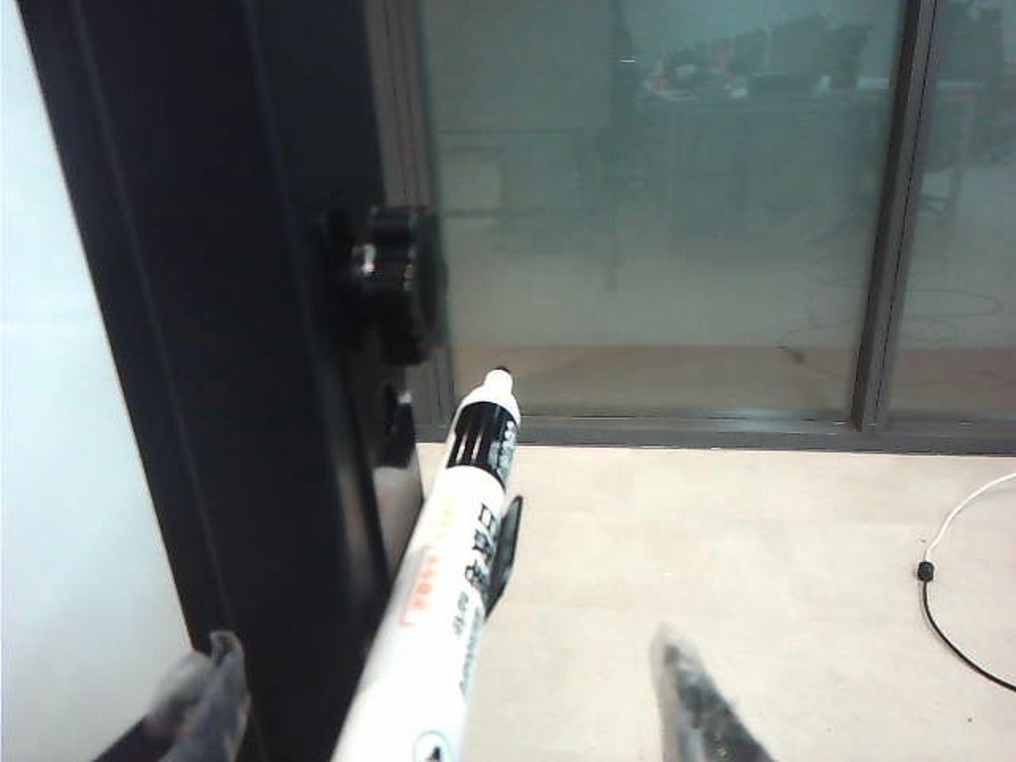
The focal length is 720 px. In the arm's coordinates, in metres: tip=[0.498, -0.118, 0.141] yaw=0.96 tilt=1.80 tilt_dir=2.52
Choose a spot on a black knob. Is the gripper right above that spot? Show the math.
Black knob: at (397, 265)
Spot straight below the gripper: (449, 659)
Offset right in the picture ≈ -0.004 m
Offset up in the picture ≈ 0.009 m
Picture right, in the arm's axes = (cos(yaw), sin(yaw)) = (cos(0.96), sin(0.96)) = (0.574, 0.819)
Picture up, in the arm's axes = (-sin(yaw), cos(yaw)) = (-0.819, 0.574)
Move = offset right · picture right + offset up · picture up = -0.004 · (0.574, 0.819) + 0.009 · (-0.819, 0.574) = (-0.010, 0.002) m
New position = tip + move = (0.498, -0.118) + (-0.010, 0.002) = (0.488, -0.116) m
Length of the move = √((-0.010)² + 0.002²) = 0.010 m
Lined up (within 0.02 m)? 0.010 < 0.02, so yes
